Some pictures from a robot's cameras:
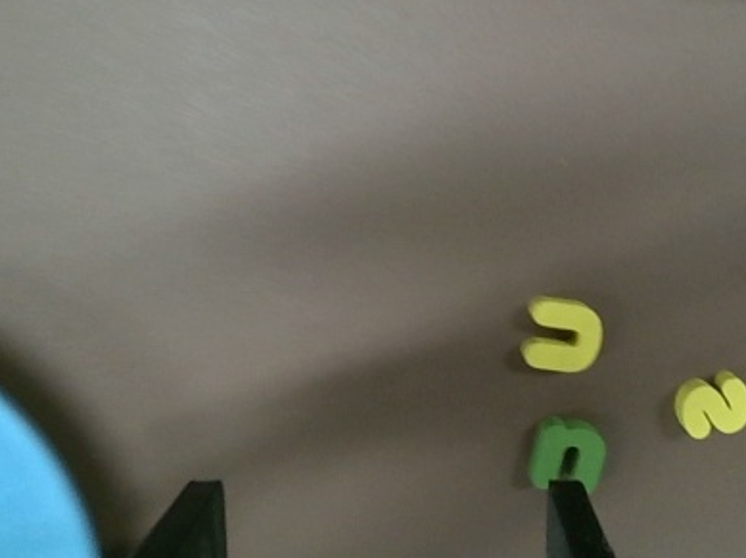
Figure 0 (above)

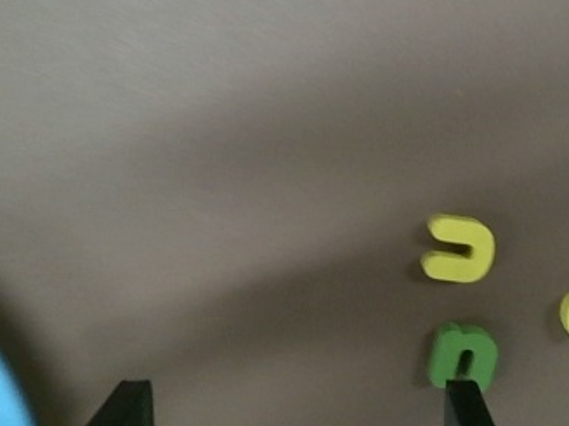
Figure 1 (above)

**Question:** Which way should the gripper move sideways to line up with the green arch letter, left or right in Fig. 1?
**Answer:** Right

